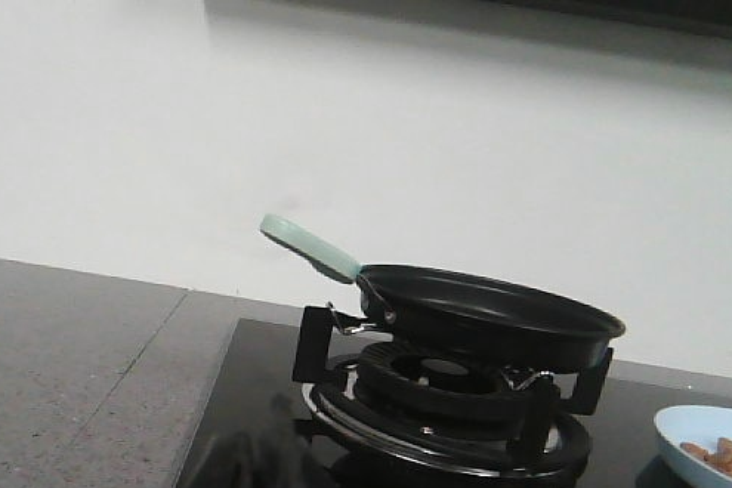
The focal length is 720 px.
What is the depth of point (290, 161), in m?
0.708
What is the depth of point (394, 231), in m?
0.722
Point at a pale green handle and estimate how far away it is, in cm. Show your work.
Location: (326, 258)
Edge pixels: (262, 219), (356, 276)
Size in pixels = sqrt((356 - 262)^2 + (276 - 219)^2) = 110 px
Actual size: about 6.3 cm
Distance from the camera = focal length * actual size / size in pixels = 720 * 6.3 / 110 = 41.2 cm
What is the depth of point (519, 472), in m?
0.397
